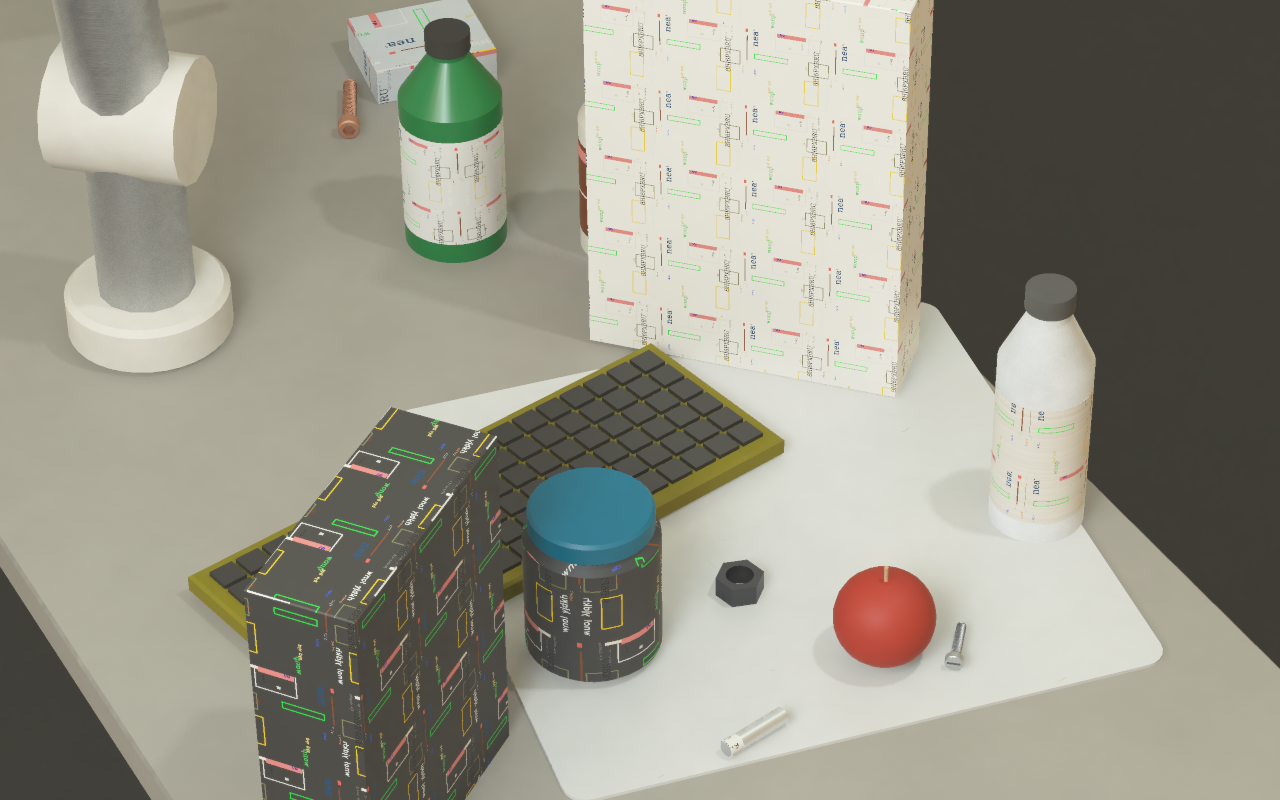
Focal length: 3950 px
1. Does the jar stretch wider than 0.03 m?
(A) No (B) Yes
(B)
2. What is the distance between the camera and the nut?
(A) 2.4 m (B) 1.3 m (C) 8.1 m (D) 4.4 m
(A)
